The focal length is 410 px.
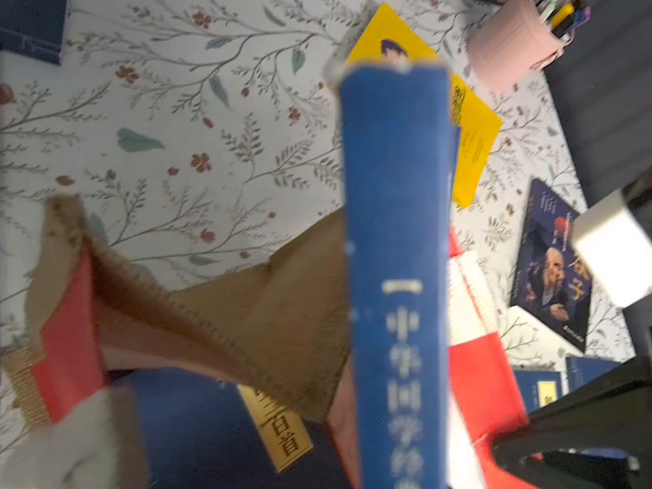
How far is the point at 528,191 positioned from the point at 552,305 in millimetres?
165

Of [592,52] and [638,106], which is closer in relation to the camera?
[638,106]

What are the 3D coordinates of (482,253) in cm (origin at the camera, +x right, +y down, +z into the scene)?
(20.1, 1.0, 50.2)

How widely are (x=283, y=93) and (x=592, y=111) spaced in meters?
0.532

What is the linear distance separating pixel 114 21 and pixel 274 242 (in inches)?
8.12

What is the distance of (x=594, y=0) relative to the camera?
62.1 centimetres

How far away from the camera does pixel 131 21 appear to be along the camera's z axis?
0.391 metres

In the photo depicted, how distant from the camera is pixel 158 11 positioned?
40.5cm

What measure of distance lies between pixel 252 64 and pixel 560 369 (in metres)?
0.507

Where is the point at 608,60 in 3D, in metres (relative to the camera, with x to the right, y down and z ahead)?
(0.455, -0.280, 0.612)

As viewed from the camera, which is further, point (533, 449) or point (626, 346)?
point (626, 346)

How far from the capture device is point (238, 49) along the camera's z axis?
1.410 ft

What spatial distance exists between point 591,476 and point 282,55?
1.408 feet

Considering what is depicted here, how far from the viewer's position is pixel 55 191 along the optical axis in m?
0.334

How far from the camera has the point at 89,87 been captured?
363mm

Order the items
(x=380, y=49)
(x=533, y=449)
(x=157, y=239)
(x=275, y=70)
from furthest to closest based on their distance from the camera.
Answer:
(x=380, y=49)
(x=275, y=70)
(x=157, y=239)
(x=533, y=449)

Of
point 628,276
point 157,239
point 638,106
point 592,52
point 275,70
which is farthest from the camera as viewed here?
point 592,52

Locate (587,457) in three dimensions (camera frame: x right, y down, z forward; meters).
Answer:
(0.115, 0.088, 0.160)

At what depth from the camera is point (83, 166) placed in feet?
1.133

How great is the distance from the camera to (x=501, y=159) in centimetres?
57.0

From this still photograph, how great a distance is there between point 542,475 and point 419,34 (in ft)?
1.759

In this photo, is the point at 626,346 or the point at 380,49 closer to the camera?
the point at 380,49

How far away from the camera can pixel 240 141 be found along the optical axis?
0.403 m
